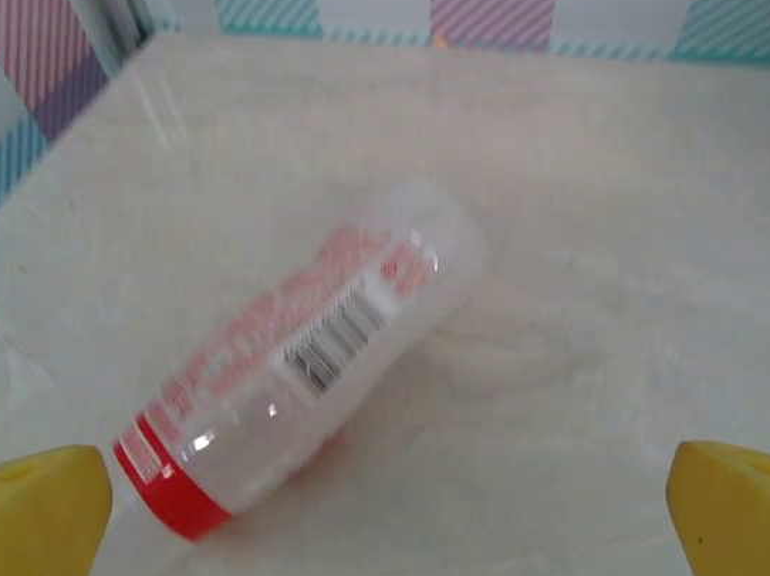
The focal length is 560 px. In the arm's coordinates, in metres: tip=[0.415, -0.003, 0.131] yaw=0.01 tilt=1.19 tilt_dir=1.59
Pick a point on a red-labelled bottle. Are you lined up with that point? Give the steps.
Red-labelled bottle: pixel (299, 355)
Where the gripper would land if lowered straight down: below the picture
Error right in the picture ≈ -0.029 m
Error up in the picture ≈ 0.061 m
Picture right, in the arm's axes = (cos(yaw), sin(yaw)) = (cos(0.01), sin(0.01)) = (1.000, 0.010)
Picture up, in the arm's axes = (-sin(yaw), cos(yaw)) = (-0.010, 1.000)
Move = error right × picture right + error up × picture up = -0.029 × (1.000, 0.010) + 0.061 × (-0.010, 1.000) = (-0.030, 0.061) m
Goal = tip + move = (0.415, -0.003) + (-0.030, 0.061) = (0.385, 0.058) m
Distance to move = √((-0.030)² + 0.061²) = 0.068 m
Lined up (within 0.02 m)? 0.068 ≥ 0.02, so no
